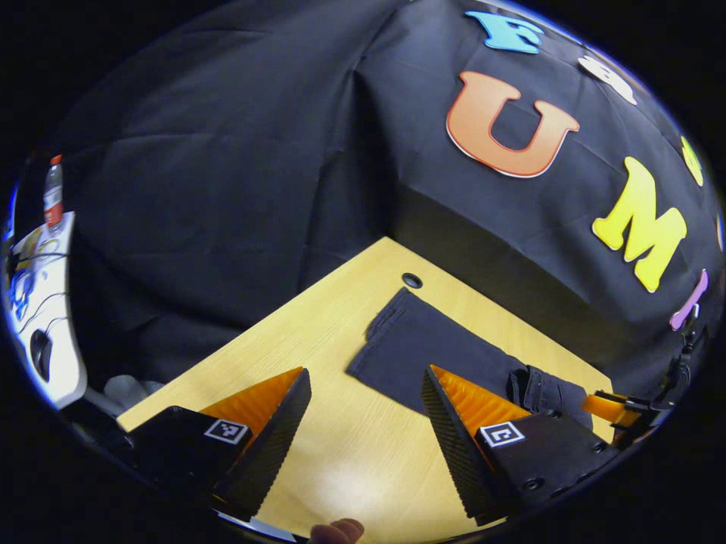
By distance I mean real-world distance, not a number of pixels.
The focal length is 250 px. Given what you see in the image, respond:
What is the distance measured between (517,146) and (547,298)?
427mm

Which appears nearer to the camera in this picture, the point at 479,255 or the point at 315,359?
the point at 315,359

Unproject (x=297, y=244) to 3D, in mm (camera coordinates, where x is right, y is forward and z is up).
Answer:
(-197, 703, 94)

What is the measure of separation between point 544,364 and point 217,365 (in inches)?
27.11

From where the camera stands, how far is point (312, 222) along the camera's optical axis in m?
0.701

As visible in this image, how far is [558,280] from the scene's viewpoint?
1.470 feet

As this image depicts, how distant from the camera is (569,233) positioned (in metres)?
0.388

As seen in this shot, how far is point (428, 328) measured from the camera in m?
0.432

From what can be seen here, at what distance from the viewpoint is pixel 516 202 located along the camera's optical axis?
43.1cm

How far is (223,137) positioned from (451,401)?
2.116ft

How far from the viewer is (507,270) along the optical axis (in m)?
0.518

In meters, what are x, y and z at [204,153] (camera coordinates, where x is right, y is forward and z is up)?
(-0.366, 0.402, 0.307)

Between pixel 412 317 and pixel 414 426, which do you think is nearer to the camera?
pixel 414 426

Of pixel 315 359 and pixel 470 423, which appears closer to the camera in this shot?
pixel 470 423

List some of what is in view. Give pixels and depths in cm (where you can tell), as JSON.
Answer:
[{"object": "cuff hem", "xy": [391, 317], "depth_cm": 42.5}, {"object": "bunched waist", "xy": [545, 389]}]

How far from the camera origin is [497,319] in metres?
0.540

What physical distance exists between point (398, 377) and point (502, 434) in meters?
0.286

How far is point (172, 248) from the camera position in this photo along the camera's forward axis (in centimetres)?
50.6
